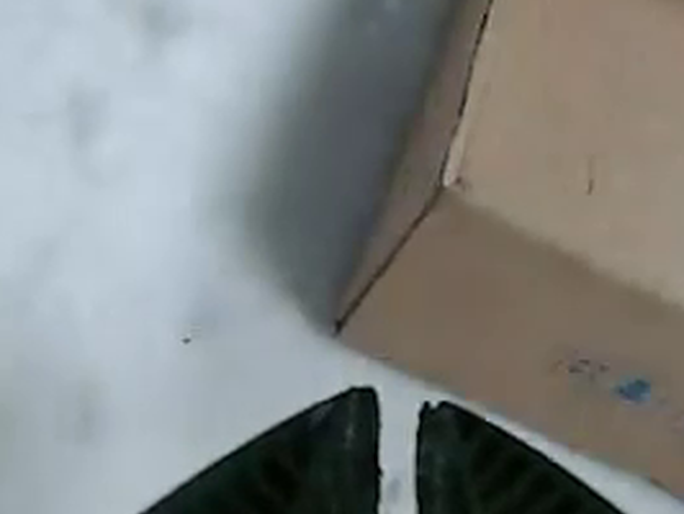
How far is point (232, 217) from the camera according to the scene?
0.724 ft

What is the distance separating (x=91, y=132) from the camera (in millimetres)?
218

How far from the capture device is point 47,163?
21.3 cm

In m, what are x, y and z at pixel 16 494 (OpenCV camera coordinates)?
(-0.051, 0.037, 0.189)

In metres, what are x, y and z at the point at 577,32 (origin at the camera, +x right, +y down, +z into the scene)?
(0.054, -0.052, 0.265)

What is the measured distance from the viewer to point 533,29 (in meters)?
0.26

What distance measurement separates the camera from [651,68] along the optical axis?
0.876ft

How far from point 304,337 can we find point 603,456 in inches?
2.38

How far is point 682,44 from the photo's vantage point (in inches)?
10.75

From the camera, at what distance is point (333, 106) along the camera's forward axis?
237 millimetres

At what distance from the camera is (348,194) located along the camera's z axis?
0.752 feet

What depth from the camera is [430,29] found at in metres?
0.25

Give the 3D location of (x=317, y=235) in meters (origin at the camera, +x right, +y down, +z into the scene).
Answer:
(-0.005, -0.004, 0.224)
